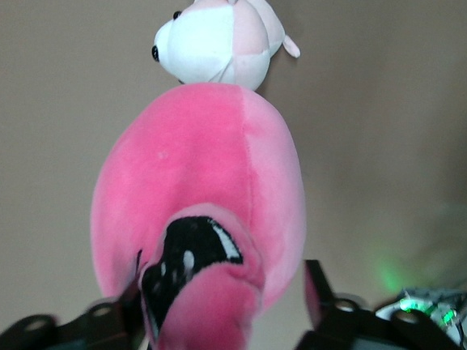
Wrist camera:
* **the pink toy seen at (198,212) height off gripper centerline, wrist view (cm; use signs: + is down):** -4.1
* **gripper lateral delta to the pink toy seen at (198,212) (cm; positive means right):** -1.2
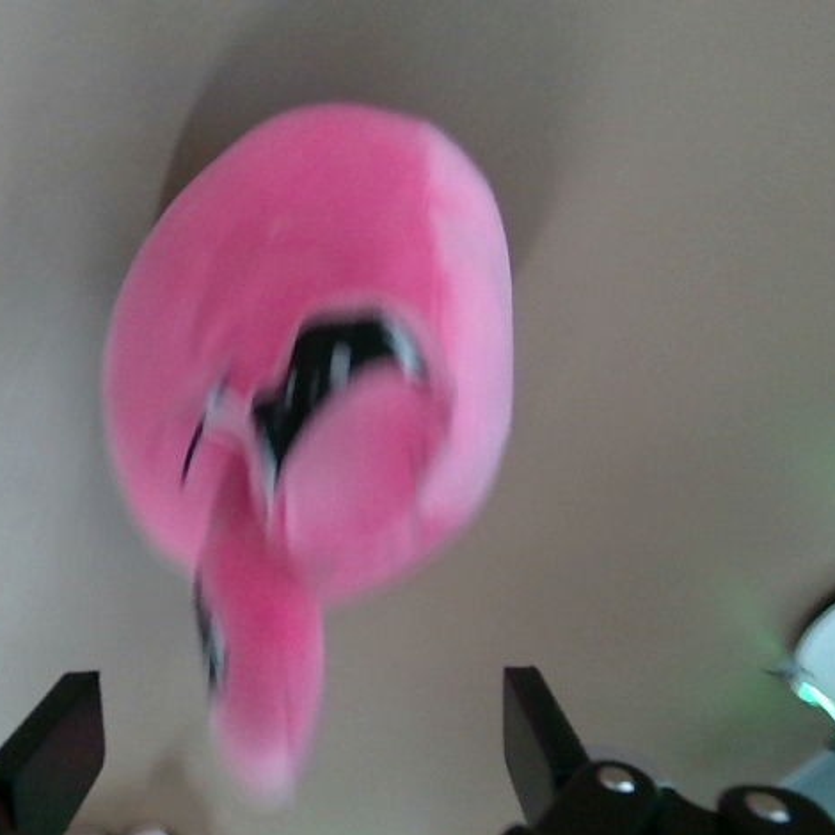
* **the pink toy seen at (306,359) height off gripper centerline, wrist view (cm; count down as positive):** -7.6
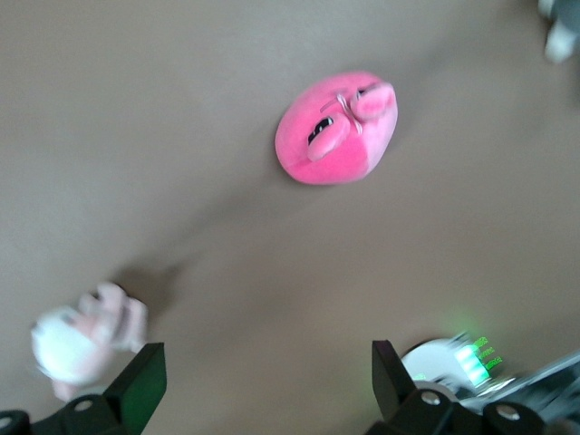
* **the pink toy seen at (335,131) height off gripper centerline, wrist view (cm; use signs: + is down):** -13.2
